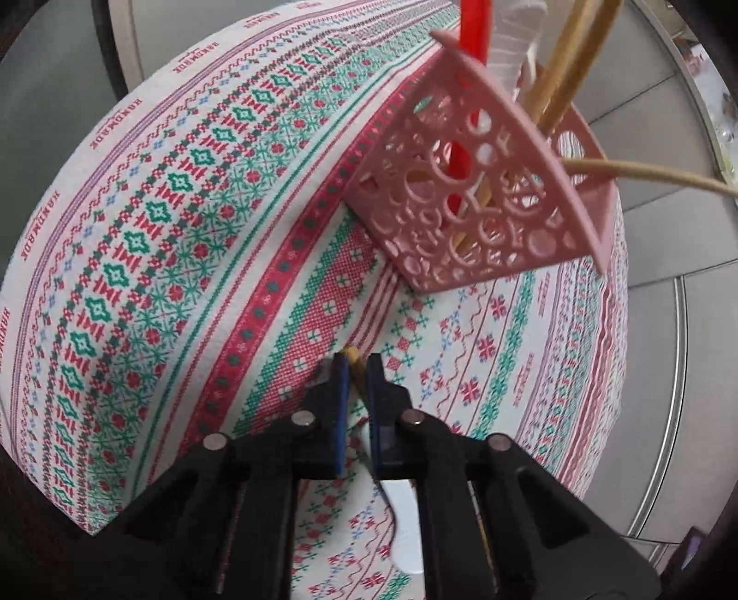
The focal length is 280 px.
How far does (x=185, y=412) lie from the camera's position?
10.4 centimetres

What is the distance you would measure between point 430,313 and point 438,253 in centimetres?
4.6

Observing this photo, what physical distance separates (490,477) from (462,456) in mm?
11

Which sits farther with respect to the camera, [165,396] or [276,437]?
[165,396]

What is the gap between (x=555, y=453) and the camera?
0.20 metres

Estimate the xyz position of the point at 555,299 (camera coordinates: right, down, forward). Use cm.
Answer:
(18.1, 0.3, 21.7)

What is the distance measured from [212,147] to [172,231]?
2.08 inches

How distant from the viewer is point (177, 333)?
109 mm

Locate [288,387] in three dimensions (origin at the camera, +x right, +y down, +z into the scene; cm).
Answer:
(-3.3, 4.2, 12.5)

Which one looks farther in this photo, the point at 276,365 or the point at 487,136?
the point at 276,365

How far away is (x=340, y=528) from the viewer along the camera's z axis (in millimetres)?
120

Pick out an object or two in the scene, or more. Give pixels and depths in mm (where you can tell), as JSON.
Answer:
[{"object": "metal rail", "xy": [677, 369]}, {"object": "pink perforated utensil basket", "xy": [479, 194]}, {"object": "patterned tablecloth", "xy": [185, 231], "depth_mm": 116}]

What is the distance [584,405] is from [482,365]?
7.72 inches

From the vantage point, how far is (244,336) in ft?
0.40

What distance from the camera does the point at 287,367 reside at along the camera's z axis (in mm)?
127

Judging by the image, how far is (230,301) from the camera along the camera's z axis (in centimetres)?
12.1

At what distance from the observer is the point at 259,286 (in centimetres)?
12.7

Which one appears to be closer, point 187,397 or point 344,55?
point 187,397
